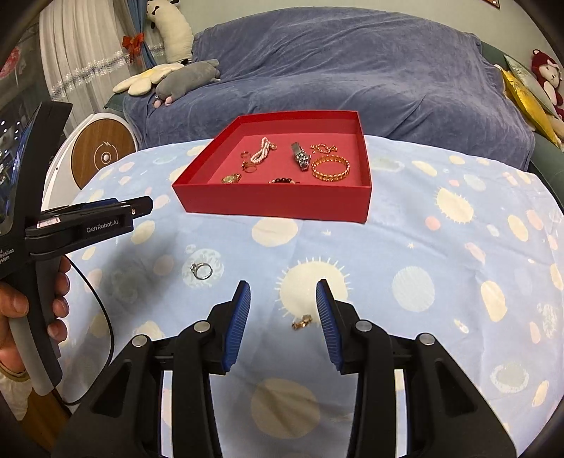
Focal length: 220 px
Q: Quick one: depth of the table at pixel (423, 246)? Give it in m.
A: 0.196 m
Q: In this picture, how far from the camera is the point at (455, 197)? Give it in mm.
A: 235 mm
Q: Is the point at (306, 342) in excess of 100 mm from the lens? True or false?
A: True
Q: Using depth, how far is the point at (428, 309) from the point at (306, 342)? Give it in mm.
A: 113 mm
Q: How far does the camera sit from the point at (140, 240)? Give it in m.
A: 0.261 m
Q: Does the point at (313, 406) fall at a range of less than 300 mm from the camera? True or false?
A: True
